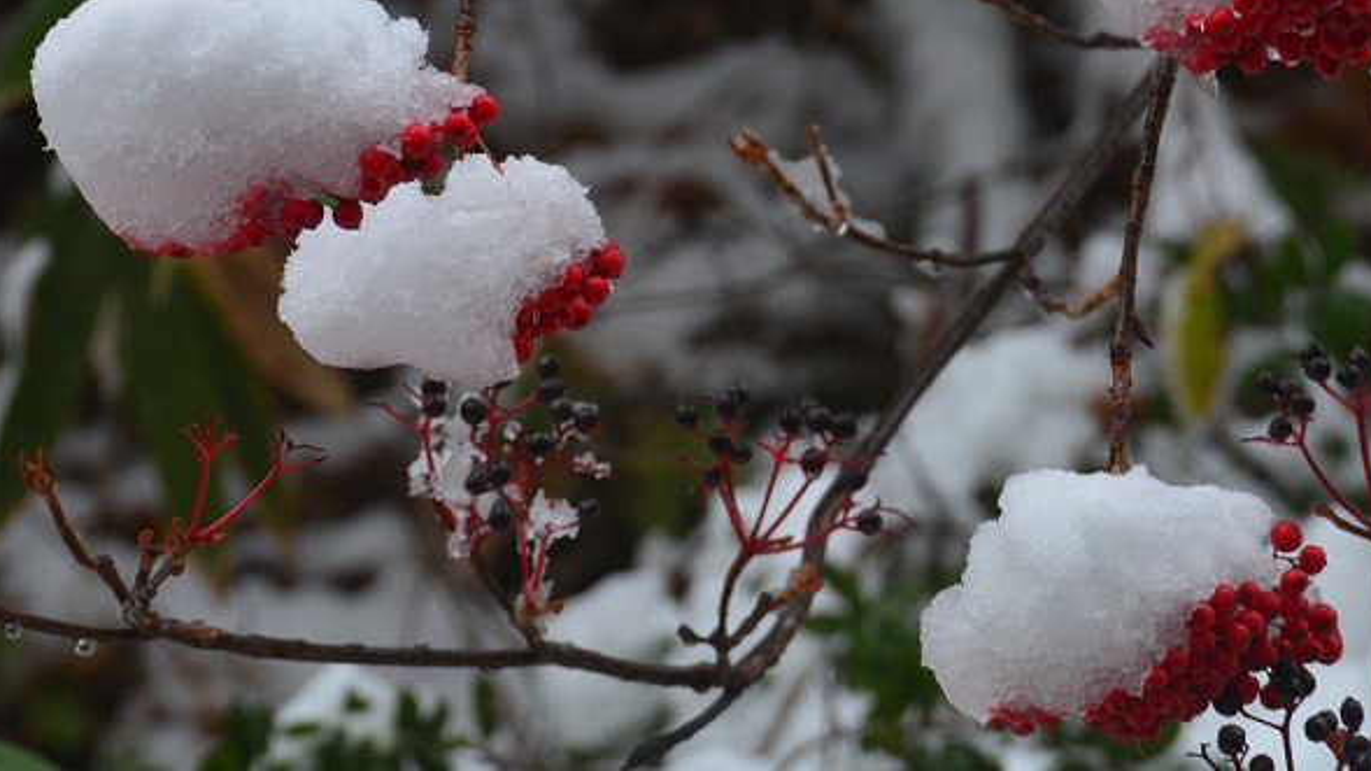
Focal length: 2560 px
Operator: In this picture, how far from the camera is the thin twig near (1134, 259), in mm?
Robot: 596 millimeters
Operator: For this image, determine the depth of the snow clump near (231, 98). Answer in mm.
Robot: 550 millimeters
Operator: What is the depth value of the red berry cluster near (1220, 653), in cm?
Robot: 58.1 centimeters
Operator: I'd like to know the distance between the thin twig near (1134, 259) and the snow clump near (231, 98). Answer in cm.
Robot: 20.8 centimeters
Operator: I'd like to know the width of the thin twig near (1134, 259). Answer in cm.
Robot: 0.4 centimeters
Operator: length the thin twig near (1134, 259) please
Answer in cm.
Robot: 9.6 centimeters
